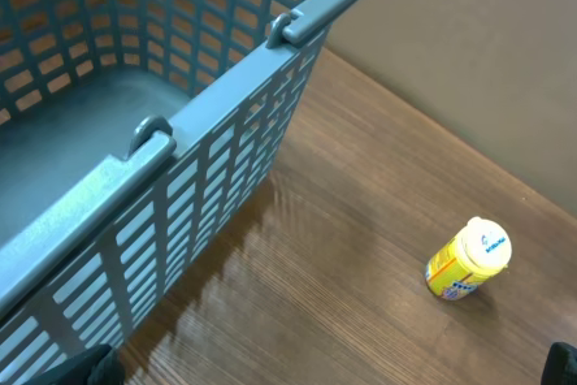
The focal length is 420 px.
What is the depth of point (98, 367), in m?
0.09
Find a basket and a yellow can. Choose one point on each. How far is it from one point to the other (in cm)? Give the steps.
Basket: pixel (100, 137), depth ≈ 44.4 cm
Yellow can: pixel (476, 255), depth ≈ 41.3 cm
Offset in the image plane ≈ 40.6 cm
Depth offset = 44.4 - 41.3 = 3.1 cm
Straight-line distance = sqrt(offset in the image plane^2 + depth offset^2) = sqrt(40.6^2 + 3.1^2) = 40.7 cm
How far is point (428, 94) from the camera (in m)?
0.65
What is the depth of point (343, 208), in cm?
51.7
